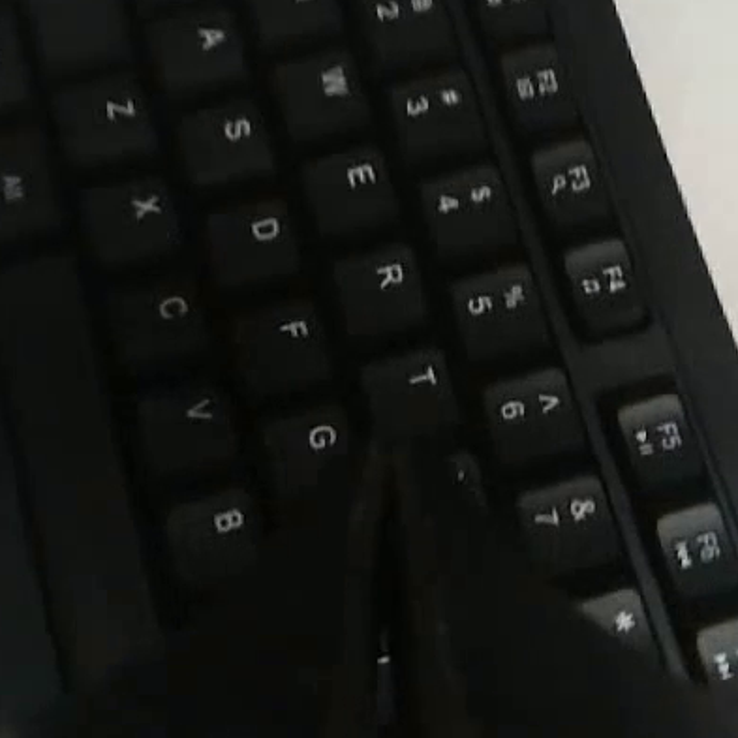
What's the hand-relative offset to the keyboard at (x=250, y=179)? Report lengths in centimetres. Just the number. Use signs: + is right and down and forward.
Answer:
[-2.3, -3.7, +5.8]
